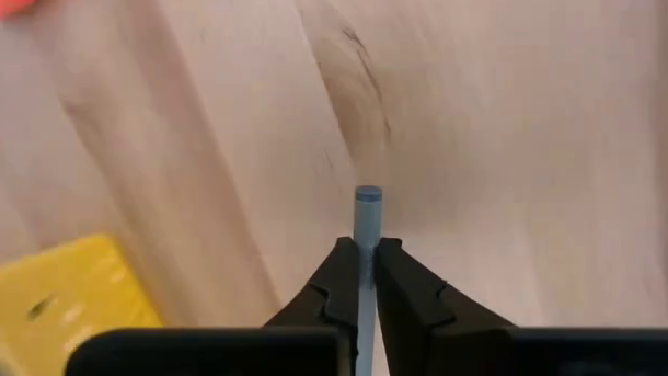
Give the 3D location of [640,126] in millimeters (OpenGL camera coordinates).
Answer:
(87, 17, -99)

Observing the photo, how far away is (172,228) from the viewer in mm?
133

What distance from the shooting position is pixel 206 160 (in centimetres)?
12.3

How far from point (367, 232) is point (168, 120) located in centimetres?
7.7

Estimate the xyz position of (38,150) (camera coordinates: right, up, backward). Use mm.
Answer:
(-111, 14, -132)

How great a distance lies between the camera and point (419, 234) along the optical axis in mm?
119

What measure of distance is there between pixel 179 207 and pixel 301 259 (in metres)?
0.049

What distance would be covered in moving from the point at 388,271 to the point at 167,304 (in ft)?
0.343

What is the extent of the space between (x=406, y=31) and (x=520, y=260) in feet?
0.266

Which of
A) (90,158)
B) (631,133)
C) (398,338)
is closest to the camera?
(398,338)

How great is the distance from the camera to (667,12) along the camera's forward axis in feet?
0.299

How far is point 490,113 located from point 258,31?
73 mm

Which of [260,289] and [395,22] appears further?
[260,289]

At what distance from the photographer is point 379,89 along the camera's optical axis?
10.7 cm

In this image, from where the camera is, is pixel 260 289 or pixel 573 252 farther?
pixel 260 289

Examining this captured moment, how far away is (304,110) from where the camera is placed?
0.113 metres

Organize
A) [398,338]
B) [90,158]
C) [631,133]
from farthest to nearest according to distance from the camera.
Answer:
[90,158]
[631,133]
[398,338]

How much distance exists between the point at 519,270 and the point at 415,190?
0.045 m

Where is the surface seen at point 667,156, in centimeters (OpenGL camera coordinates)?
(9.6, 0.9, -10.0)

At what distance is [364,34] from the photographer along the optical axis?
0.340 ft

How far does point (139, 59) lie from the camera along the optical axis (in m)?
0.116

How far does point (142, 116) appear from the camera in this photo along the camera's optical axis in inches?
4.79

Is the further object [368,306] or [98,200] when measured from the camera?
[98,200]
